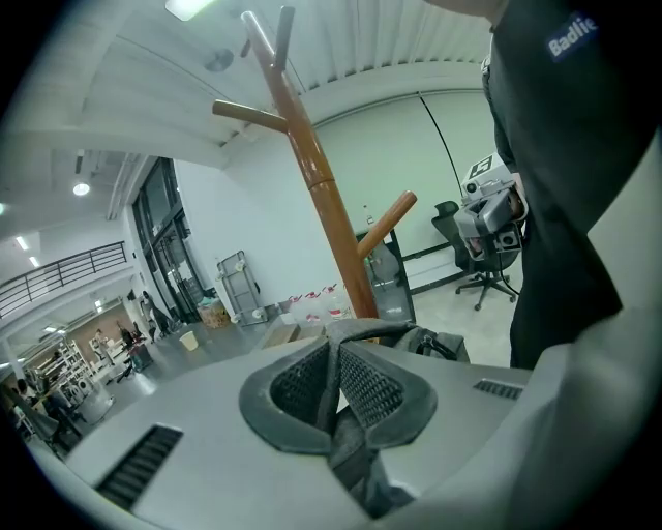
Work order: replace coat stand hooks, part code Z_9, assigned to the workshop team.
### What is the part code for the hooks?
The part code for the hooks is Z_9.

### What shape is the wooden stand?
It is a tall, round post with short branches sticking out like a tree.

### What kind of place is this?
It is a large indoor workspace with a white ceiling and a railed upper level.

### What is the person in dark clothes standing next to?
A black office chair

### Give the depth of the spot at (399, 184) relative to the camera. In metres, please. Format: JSON
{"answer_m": 1.76}

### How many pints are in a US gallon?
There are 8 pints in a US gallon.

### Now find how far the spot at (395, 195) is from the spot at (194, 283). In metres, please. Format: JSON
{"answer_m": 4.15}

### What's the range from the camera to the spot located at (322, 198), in metres? Format: JSON
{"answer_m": 0.16}

